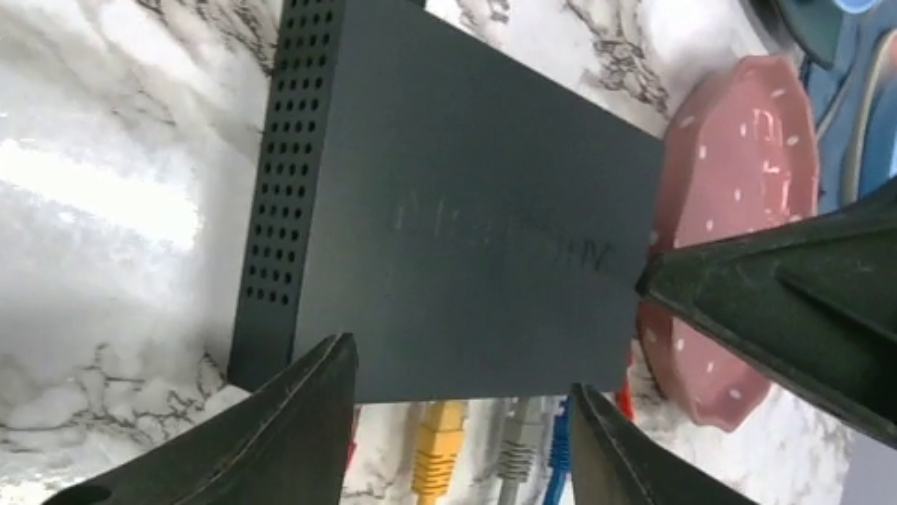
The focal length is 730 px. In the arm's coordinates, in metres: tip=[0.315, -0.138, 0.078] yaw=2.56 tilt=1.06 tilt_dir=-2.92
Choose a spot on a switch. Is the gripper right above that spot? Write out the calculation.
Switch: pixel (452, 219)
Spot straight below the gripper: (276, 352)
Error right in the image: about 0.039 m
Error up in the image: about 0.034 m
Image right, in the arm's axes = (cos(yaw), sin(yaw)) = (cos(2.56), sin(2.56)) = (-0.836, 0.549)
Image up, in the arm's axes = (-sin(yaw), cos(yaw)) = (-0.549, -0.836)
Move = error right * image right + error up * image up = 0.039 * (-0.836, 0.549) + 0.034 * (-0.549, -0.836) = (-0.051, -0.007) m
Target = tip + move = (0.315, -0.138) + (-0.051, -0.007) = (0.264, -0.145) m
Length of the move = sqrt((-0.051)^2 + (-0.007)^2) = 0.051 m
Lined up (within 0.02 m)? 0.051 >= 0.02, so no
